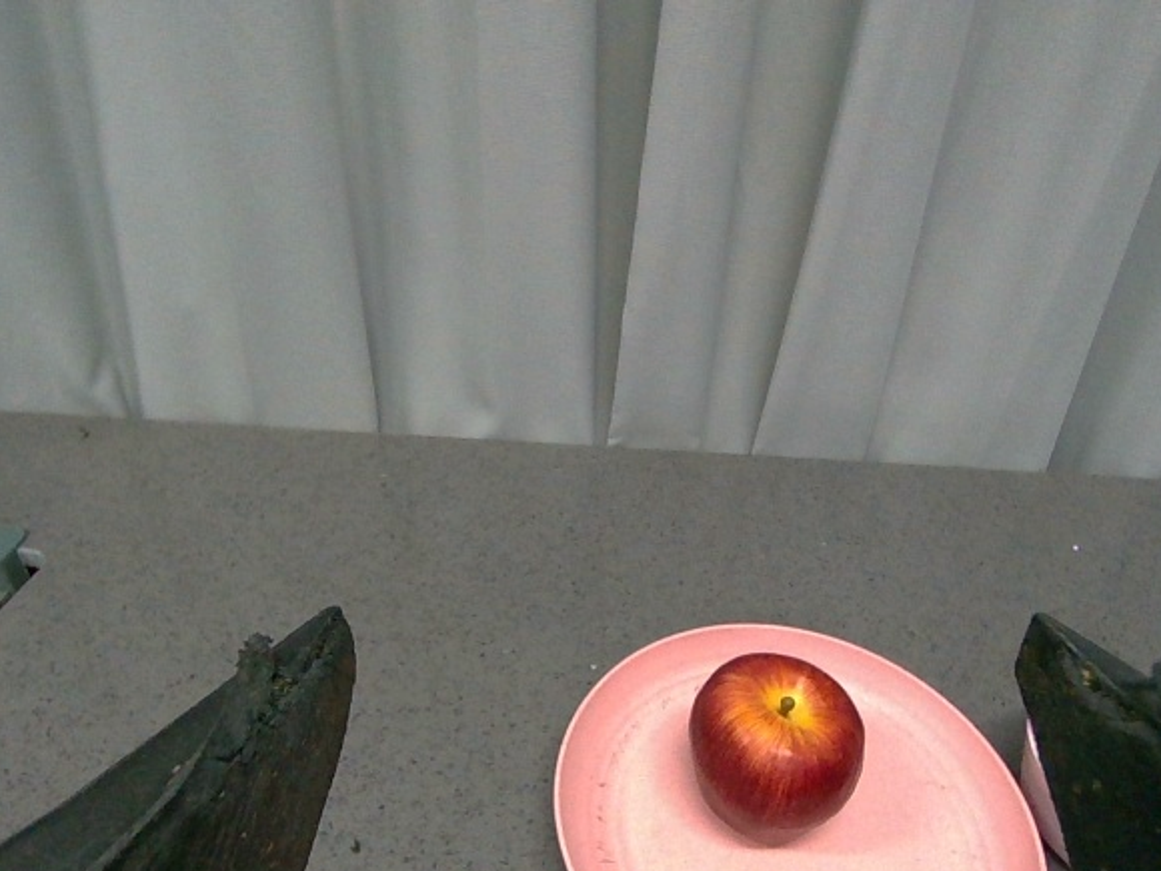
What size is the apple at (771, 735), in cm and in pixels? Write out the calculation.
Real span ≈ 8.1 cm
Edge pixels: (733, 658), (816, 825)
Apparent span = sqrt((816 - 733)^2 + (825 - 658)^2) = 186 px
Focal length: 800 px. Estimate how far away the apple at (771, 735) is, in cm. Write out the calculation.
Distance from the camera = focal length * real span / apparent span = 800 * 8.1 / 186 = 34.8 cm
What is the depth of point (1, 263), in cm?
62.1
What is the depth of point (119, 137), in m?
0.566
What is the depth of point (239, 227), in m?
0.601
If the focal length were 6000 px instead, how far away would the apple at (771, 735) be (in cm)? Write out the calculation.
Distance from the camera = focal length * real span / apparent span = 6000 * 8.1 / 186 = 261.3 cm
